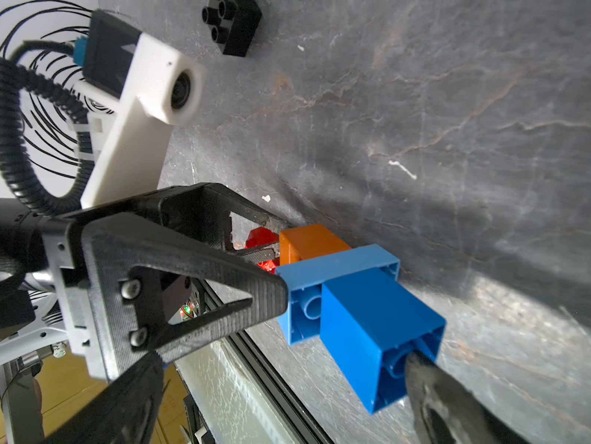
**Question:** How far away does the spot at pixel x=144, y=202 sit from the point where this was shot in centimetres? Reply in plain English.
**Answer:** 13 cm.

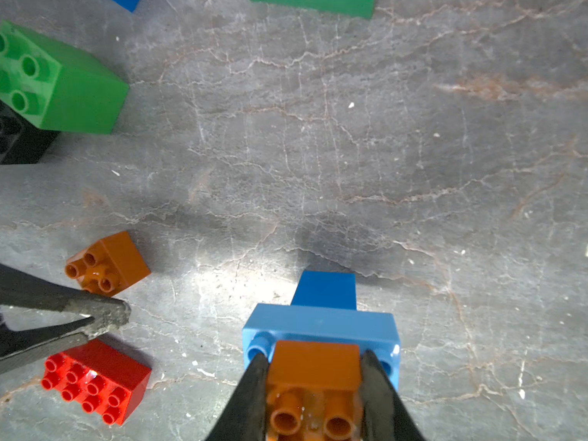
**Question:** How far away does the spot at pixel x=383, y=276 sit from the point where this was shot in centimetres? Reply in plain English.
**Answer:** 15 cm.

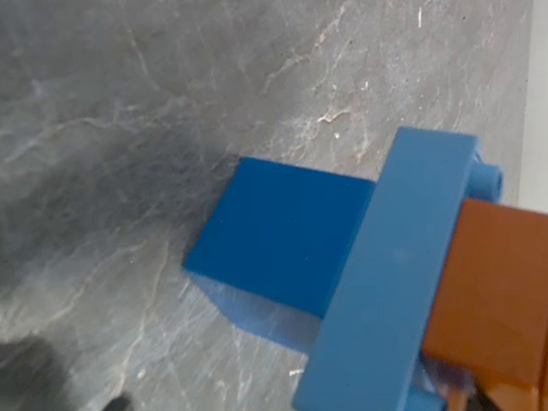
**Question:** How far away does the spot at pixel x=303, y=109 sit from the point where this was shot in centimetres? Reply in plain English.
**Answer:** 16 cm.

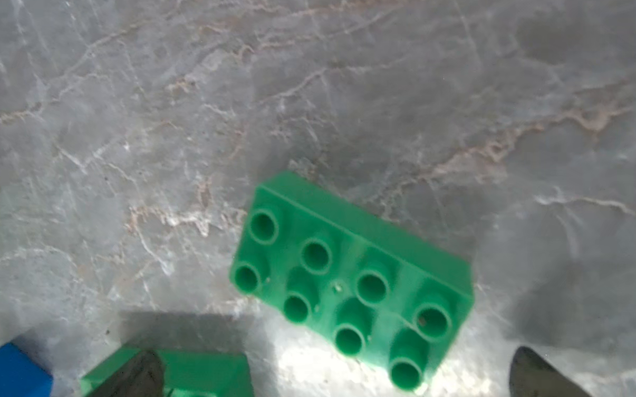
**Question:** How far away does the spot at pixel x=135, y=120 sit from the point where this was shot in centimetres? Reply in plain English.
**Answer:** 13 cm.

